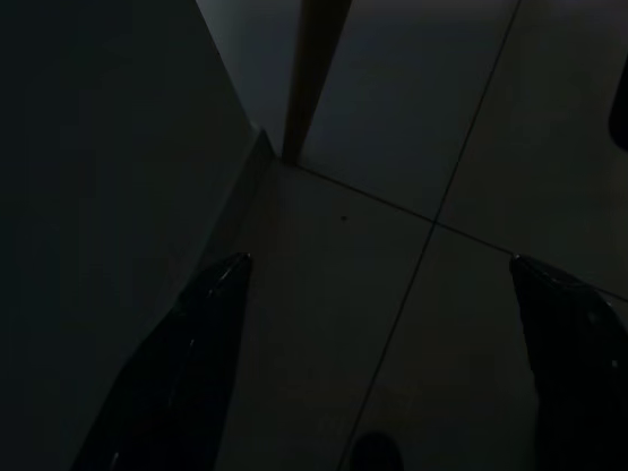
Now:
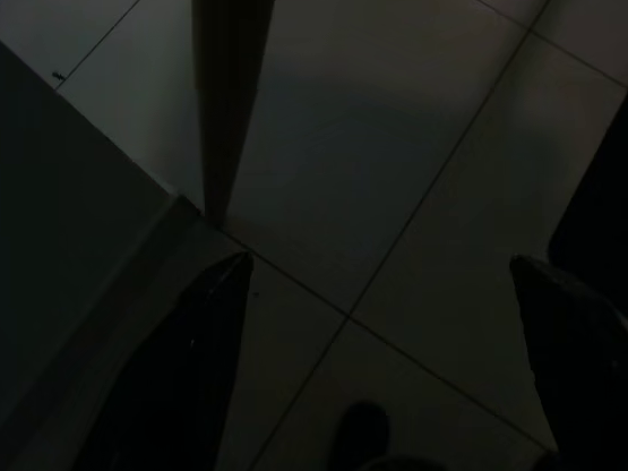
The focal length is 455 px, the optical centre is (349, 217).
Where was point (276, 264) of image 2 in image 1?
[358, 186]
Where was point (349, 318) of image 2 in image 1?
[436, 224]
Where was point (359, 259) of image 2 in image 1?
[432, 169]
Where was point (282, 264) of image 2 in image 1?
[363, 185]
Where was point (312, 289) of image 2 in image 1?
[396, 203]
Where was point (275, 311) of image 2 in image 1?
[366, 229]
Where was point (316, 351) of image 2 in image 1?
[412, 258]
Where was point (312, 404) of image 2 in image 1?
[419, 306]
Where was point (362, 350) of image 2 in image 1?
[454, 249]
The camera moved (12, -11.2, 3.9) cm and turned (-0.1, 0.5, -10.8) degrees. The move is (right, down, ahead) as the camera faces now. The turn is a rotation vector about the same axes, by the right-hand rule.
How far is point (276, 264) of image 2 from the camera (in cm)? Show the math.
Match in image 1: (358, 186)
Lens distortion: small
Without the rotation = (358, 186) rotated by (0.1, -0.5, 10.8) degrees = (360, 187)
Shift in x = 360 - 276 = 84 px
Pixels from centre = 360 - 349 = 11 px
Depth = (focal length * move right - pixels from centre * move ahead) / shift = (455 * 12 - 11 * 3.9) / 84 = (5460 - 42.9) / 84 = 5417.1 / 84 = 64.5 cm
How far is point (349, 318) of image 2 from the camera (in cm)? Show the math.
Match in image 1: (436, 224)
Lens distortion: small
Without the rotation = (436, 224) rotated by (0.1, -0.5, 10.8) degrees = (429, 239)
Shift in x = 429 - 349 = 80 px
Pixels from centre = 429 - 349 = 80 px
Depth = (focal length * move right - pixels from centre * move ahead) / shift = (455 * 12 - 80 * 3.9) / 80 = (5460 - 312) / 80 = 5148 / 80 = 64.3 cm
